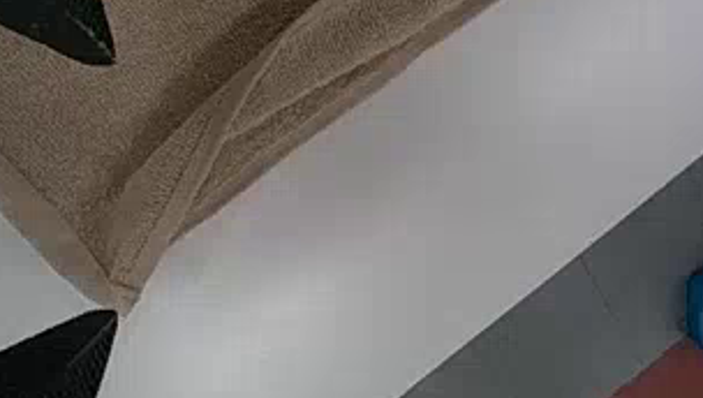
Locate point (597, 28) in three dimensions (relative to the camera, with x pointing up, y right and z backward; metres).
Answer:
(0.096, 0.138, -0.291)

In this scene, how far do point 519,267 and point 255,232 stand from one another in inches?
6.85

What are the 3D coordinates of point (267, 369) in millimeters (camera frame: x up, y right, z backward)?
(-102, -51, -301)

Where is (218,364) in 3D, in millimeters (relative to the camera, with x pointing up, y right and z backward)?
(-96, -78, -290)

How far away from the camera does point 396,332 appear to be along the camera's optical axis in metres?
0.322

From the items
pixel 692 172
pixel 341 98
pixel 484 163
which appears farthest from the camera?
pixel 692 172

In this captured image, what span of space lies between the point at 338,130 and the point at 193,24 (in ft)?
0.296

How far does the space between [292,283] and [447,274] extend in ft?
0.321

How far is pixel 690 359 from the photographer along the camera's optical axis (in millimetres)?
1846

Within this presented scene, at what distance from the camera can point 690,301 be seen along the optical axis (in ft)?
5.539

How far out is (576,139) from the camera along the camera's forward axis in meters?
0.312

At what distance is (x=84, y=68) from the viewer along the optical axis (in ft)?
0.665

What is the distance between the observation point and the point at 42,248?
0.207 m

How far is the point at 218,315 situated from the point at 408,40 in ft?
0.587

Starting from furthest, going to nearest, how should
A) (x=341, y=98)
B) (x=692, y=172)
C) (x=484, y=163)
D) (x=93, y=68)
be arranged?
(x=692, y=172) → (x=484, y=163) → (x=341, y=98) → (x=93, y=68)

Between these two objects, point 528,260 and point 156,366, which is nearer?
point 156,366

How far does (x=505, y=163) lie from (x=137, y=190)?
205 mm

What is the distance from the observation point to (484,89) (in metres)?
0.281

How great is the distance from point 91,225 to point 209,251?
64 mm

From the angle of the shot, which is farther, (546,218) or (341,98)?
(546,218)

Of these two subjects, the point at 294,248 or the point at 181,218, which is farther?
the point at 294,248

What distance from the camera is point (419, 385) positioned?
146.7 centimetres

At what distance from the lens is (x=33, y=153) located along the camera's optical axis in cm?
20.4
